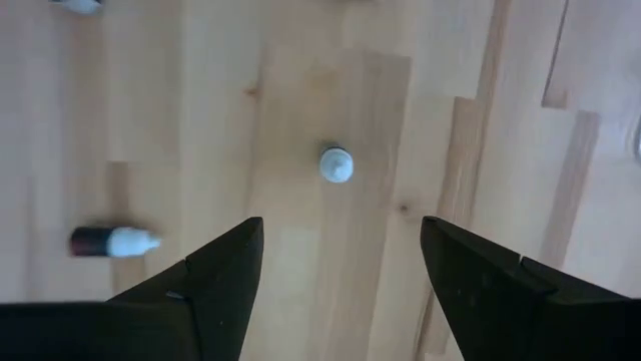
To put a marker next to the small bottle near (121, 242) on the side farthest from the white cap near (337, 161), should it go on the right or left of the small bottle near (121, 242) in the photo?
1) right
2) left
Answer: 2) left
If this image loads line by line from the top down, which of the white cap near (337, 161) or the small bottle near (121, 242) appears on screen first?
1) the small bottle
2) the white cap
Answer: 2) the white cap
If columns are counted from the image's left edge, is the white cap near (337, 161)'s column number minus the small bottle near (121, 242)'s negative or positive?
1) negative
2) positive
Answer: 2) positive
